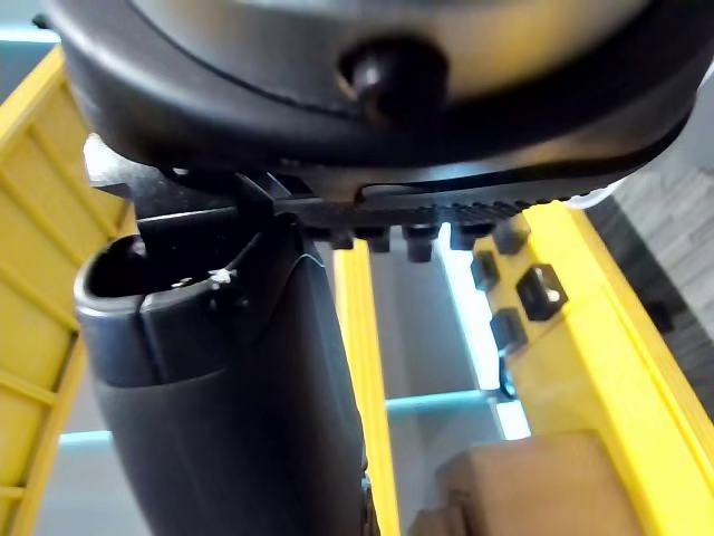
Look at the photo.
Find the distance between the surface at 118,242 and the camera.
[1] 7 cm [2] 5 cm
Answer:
[1]
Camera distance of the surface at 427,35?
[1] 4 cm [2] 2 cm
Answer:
[1]
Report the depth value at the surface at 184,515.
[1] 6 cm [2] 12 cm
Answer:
[1]
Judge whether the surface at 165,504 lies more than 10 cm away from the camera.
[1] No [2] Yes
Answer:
[1]
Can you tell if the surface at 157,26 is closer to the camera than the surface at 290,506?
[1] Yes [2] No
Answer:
[1]
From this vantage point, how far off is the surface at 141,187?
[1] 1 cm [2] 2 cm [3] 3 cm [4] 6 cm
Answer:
[4]
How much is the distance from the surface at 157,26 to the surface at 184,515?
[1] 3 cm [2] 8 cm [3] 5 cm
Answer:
[2]
